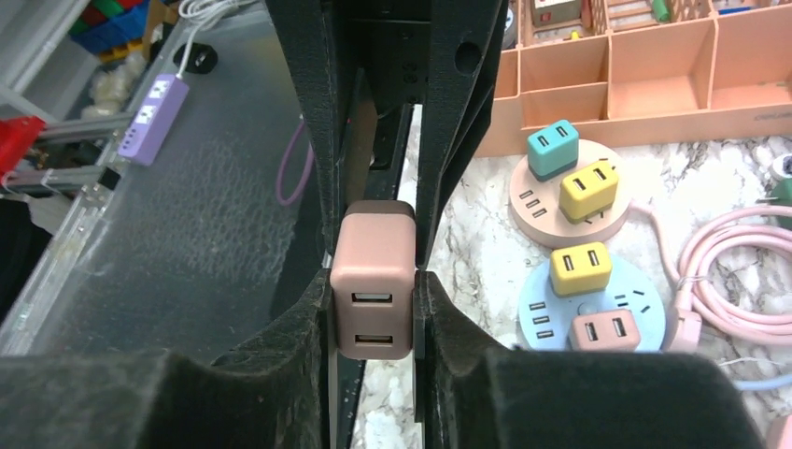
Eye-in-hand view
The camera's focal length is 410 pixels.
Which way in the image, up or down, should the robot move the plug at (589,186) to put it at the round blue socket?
down
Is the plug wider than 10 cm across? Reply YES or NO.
NO
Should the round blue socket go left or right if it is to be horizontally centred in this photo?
left
